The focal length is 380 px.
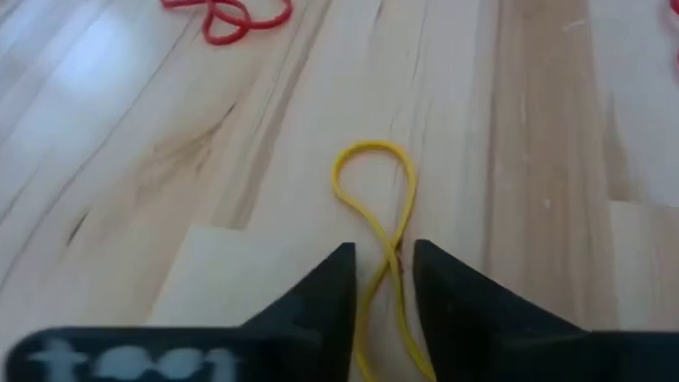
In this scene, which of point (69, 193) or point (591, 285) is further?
point (69, 193)

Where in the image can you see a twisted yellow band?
[377,201]

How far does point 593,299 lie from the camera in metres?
0.087

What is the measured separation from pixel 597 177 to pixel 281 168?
0.303 feet

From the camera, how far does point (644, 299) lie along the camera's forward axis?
0.085 m

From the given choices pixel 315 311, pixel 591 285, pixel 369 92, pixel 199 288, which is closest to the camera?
pixel 315 311

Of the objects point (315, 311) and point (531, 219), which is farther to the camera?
point (531, 219)

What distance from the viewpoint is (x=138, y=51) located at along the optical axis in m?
0.163

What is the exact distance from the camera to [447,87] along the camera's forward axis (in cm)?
12.4

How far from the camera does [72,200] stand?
131 mm

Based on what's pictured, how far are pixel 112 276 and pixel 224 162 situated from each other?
0.048 metres

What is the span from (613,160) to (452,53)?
2.42 inches

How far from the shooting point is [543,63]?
4.79 inches

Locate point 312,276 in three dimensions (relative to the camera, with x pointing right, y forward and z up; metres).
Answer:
(-0.006, 0.082, -0.018)

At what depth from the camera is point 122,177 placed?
0.432ft

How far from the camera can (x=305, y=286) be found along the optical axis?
0.076 meters

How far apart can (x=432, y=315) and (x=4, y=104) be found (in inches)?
7.52

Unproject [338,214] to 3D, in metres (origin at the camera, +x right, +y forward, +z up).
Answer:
(0.000, 0.110, -0.007)
